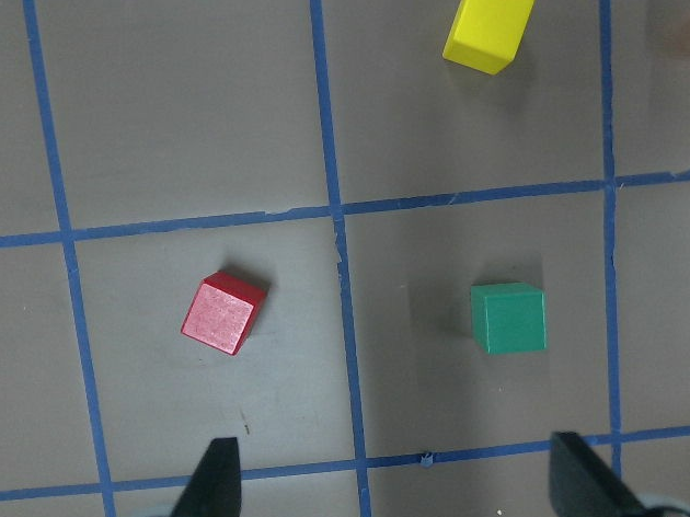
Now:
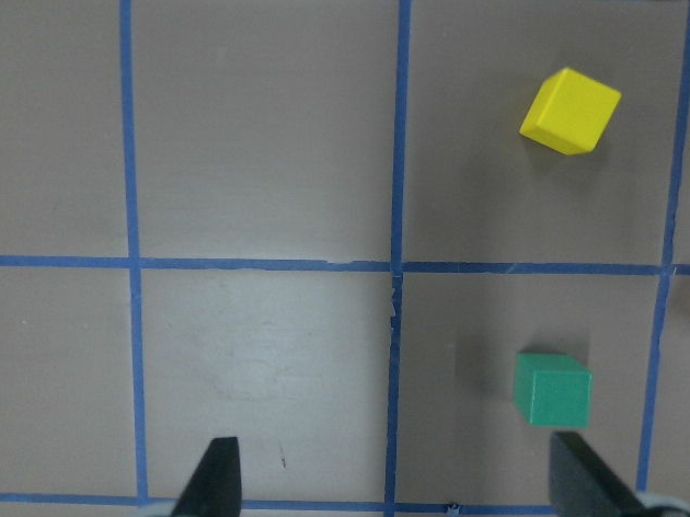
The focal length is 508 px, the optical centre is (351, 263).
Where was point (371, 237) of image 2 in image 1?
[307, 182]
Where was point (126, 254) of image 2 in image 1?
[57, 228]
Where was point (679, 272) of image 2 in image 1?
[624, 184]
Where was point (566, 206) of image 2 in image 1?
[501, 128]
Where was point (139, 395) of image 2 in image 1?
[88, 375]
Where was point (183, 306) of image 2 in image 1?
[122, 276]
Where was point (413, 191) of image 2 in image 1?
[343, 130]
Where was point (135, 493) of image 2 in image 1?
[97, 479]
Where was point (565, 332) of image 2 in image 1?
[517, 259]
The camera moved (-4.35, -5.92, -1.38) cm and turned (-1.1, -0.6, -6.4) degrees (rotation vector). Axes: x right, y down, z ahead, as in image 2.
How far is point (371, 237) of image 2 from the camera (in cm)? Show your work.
Same point in image 1: (307, 182)
Lens distortion: small
With the camera's turn undone = (307, 182) rotated by (1.1, 0.6, 6.4) degrees = (322, 168)
Parallax in y = 168 − 237 = -69 px
Pixels from centre = 168 − 263 = -95 px
Depth = (focal length × move down − pixels from centre × move ahead) / parallax = (508 × (-5.92) − (-95) × (-1.38)) / (-69) = (-3007.36 − 131.1) / (-69) = -3138.46 / (-69) = 45.5 cm
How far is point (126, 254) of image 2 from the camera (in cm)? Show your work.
Same point in image 1: (57, 228)
Lens distortion: small
With the camera's turn undone = (57, 228) rotated by (1.1, 0.6, 6.4) degrees = (70, 186)
Parallax in y = 186 − 254 = -68 px
Pixels from centre = 186 − 263 = -77 px
Depth = (focal length × move down − pixels from centre × move ahead) / parallax = (508 × (-5.92) − (-77) × (-1.38)) / (-68) = (-3007.36 − 106.26) / (-68) = -3113.62 / (-68) = 45.8 cm
